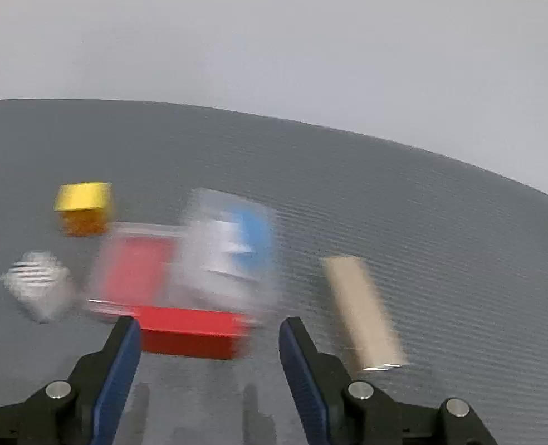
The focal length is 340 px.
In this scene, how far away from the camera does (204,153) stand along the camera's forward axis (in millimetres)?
343

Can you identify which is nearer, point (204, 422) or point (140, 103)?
point (204, 422)

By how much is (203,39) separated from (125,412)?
15.34 inches

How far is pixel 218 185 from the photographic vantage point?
307mm

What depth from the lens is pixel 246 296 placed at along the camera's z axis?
20.4cm

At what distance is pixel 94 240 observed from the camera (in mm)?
243

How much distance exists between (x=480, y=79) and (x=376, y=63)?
0.137 metres

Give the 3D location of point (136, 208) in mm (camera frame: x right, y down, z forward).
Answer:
(-116, -12, 273)

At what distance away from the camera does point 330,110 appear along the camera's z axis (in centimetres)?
40.2

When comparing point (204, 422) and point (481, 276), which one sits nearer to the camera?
point (204, 422)

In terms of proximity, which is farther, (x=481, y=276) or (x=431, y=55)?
(x=431, y=55)

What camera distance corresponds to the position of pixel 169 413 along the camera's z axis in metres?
0.162

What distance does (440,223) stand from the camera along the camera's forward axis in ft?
1.008

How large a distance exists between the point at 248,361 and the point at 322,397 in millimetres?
126

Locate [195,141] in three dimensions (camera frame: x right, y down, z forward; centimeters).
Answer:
(-8.3, -8.8, 35.7)

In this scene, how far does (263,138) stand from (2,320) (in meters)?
0.311

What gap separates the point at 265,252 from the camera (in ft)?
0.759
